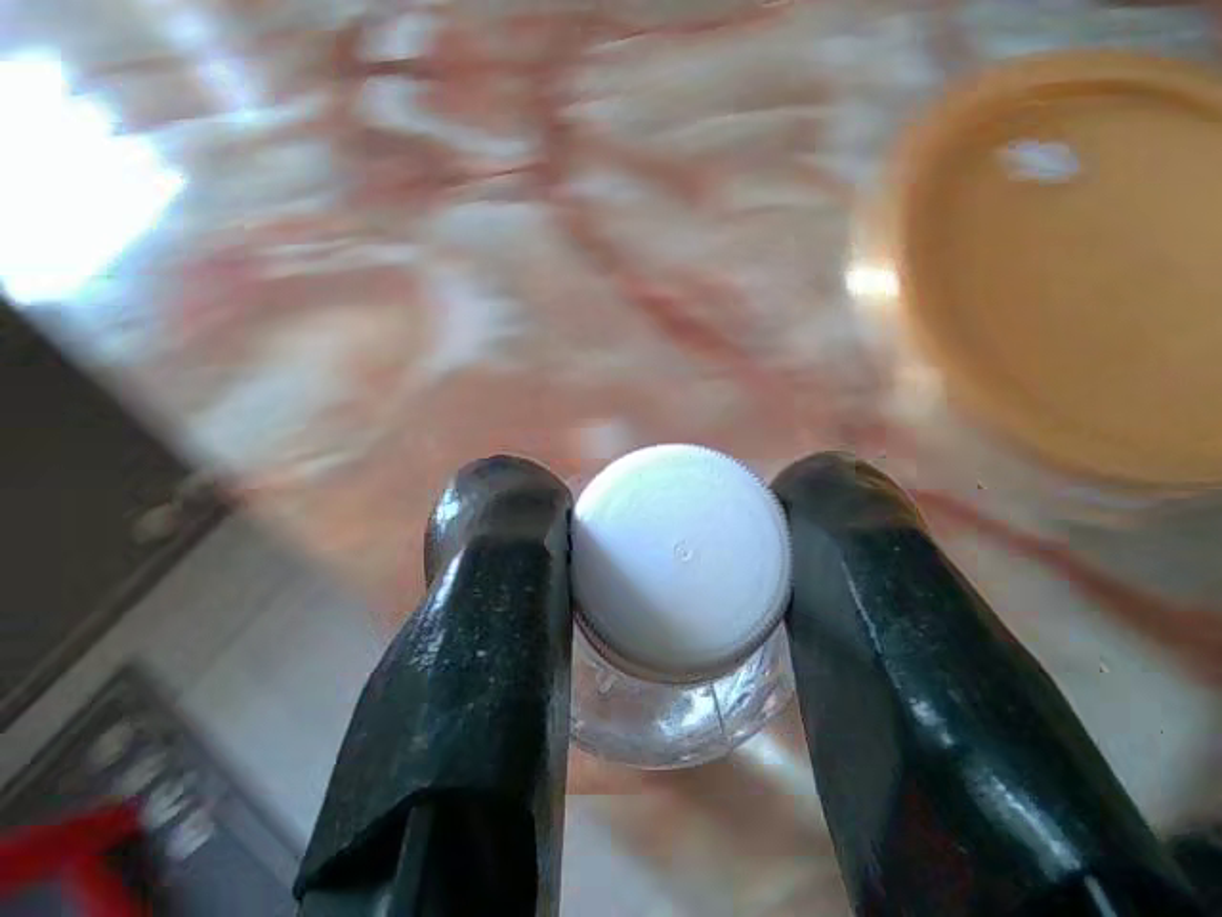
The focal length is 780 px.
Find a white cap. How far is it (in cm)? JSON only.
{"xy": [680, 535], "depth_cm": 8.8}
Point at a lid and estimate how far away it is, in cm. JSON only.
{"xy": [1058, 201], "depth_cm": 20.7}
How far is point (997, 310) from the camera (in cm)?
19.5
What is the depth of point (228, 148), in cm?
30.6
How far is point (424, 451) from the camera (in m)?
0.250
